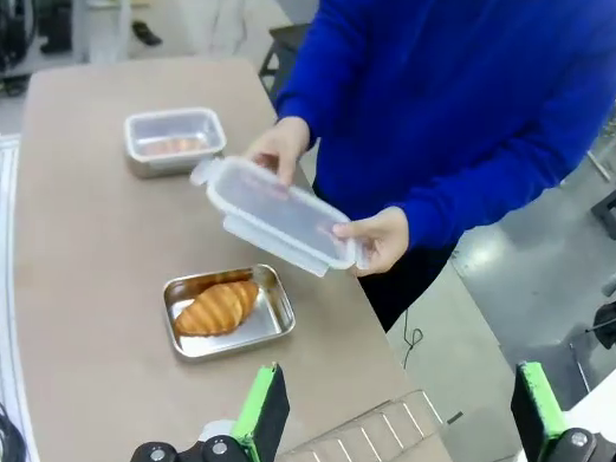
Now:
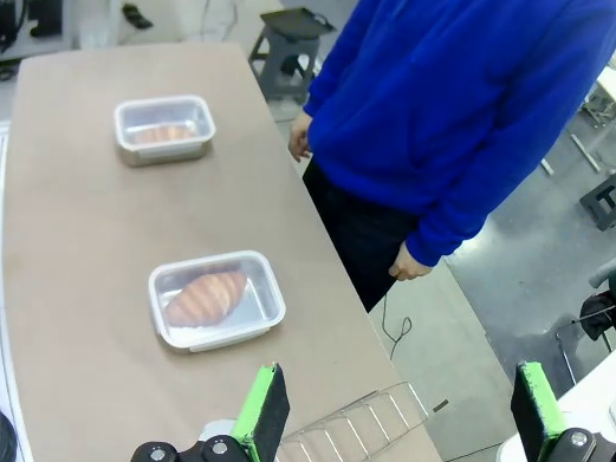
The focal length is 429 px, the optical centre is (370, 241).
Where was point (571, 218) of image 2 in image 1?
[583, 227]
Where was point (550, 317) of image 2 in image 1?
[563, 327]
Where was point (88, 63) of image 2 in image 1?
[98, 76]
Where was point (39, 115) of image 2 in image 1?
[50, 127]
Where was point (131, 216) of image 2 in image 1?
[143, 227]
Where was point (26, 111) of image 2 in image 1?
[37, 124]
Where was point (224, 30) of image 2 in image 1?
[233, 45]
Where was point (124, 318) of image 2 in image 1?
[136, 327]
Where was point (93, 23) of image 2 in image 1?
[103, 39]
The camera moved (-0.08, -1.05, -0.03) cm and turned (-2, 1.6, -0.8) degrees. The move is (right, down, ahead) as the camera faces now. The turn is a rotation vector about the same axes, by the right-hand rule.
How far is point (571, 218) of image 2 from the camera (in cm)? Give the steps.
In image 1: (583, 227)
Lens distortion: too large to triangulate
Estimated depth ≈ 301.6 cm
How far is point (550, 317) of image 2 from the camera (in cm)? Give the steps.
In image 1: (563, 327)
Lens distortion: too large to triangulate
Estimated depth ≈ 228.7 cm
